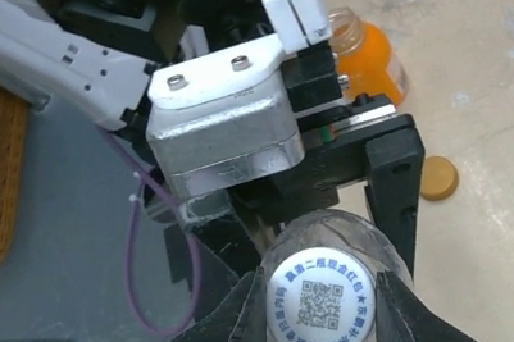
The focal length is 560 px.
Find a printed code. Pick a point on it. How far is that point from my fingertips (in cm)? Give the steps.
Where the fingertips would meet: pixel (322, 284), depth ≈ 14.6 cm
Printed code: pixel (319, 300), depth ≈ 14.1 cm
Ahead = object depth - fingertip depth = 14.1 - 14.6 = -0.5 cm
Right of the fingertips ≈ -0.1 cm
Down from the fingertips ≈ 0.3 cm
Distance = √(ahead² + right² + down²) = √((-0.5)² + (-0.1)² + 0.3²) = 0.6 cm
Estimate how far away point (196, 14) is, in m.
0.242
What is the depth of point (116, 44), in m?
0.289
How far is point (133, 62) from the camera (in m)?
0.486
